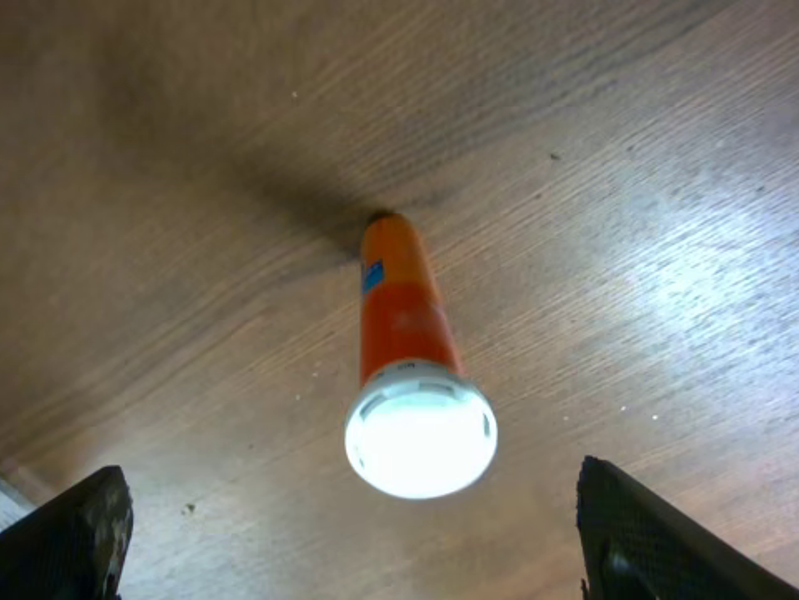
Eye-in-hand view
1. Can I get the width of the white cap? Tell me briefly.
I'd put it at 3.4 centimetres.
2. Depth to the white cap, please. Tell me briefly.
It's about 11.9 centimetres away.
